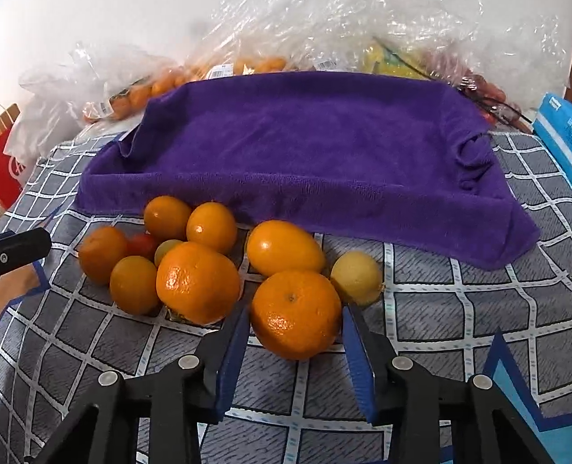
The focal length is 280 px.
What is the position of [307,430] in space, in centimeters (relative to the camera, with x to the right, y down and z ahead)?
(0.9, 8.7, 9.8)

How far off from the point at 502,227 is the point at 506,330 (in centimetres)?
6.0

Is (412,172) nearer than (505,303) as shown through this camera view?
No

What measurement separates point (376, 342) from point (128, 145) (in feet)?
0.898

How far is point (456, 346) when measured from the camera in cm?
11.1

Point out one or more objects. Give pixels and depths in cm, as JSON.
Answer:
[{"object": "grid-print cloth", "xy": [492, 321], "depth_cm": 11.0}]

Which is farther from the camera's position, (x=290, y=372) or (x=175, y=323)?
(x=175, y=323)

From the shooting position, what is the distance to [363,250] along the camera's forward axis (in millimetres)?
157

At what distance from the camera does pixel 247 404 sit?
11.0 centimetres

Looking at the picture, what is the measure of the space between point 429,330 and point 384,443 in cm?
6.0

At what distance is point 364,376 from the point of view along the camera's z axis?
7.5 cm

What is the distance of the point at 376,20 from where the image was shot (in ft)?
0.861

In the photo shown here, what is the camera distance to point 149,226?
6.71 inches

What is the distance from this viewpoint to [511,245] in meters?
0.131

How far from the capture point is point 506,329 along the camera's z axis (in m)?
0.105

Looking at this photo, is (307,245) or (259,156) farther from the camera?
(259,156)

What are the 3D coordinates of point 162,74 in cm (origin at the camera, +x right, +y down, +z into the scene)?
(-21.7, -27.5, 39.0)

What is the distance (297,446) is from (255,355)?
1.96 inches
